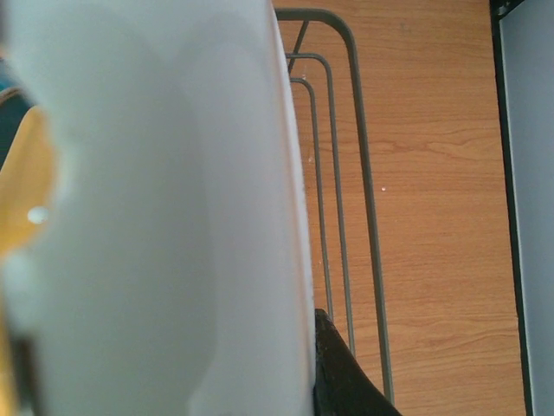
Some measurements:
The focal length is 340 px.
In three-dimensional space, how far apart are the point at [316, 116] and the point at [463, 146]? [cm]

15.7 centimetres

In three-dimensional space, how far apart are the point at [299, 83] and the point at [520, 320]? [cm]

36.0 centimetres

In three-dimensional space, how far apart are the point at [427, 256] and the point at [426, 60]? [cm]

20.3 centimetres

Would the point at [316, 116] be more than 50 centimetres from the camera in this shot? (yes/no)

no

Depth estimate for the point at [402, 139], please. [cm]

33.8 centimetres

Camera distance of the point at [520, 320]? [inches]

15.0 inches

